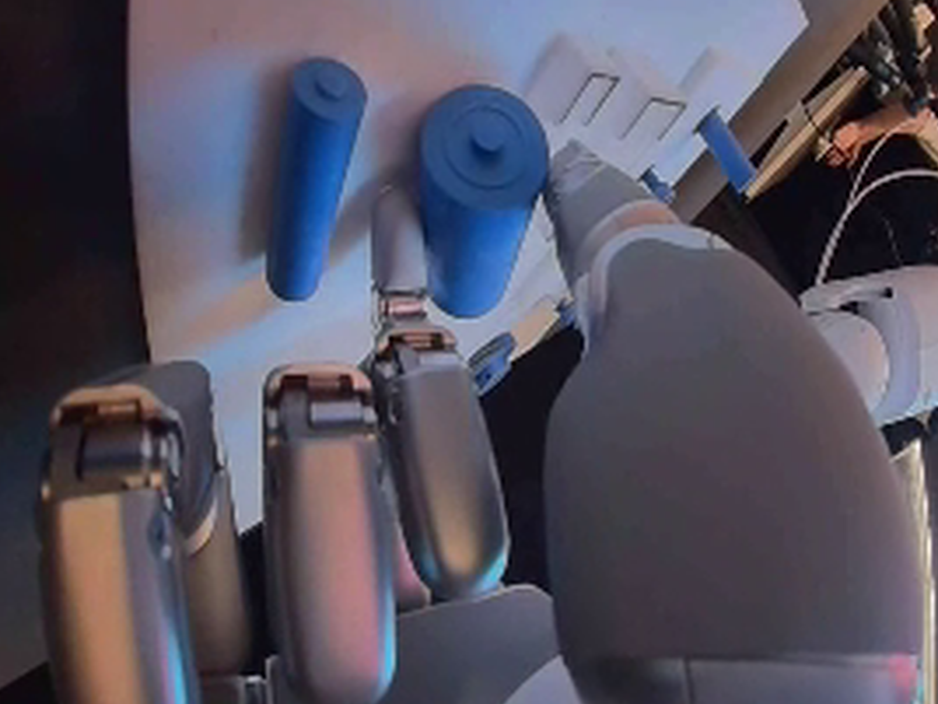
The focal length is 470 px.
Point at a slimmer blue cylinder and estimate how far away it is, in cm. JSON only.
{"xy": [309, 169], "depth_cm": 8.1}
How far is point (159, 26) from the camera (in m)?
0.055
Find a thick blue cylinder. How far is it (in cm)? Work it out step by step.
Pixel: (477, 194)
Opposite edges: (418, 203), (533, 203)
Apparent size = 533 - 418 = 115 px
Real size ≈ 3.1 cm
Depth = focal length * real size / apparent size = 470 * 3.1 / 115 = 12.7 cm
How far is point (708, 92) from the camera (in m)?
0.232
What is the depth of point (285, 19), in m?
0.070
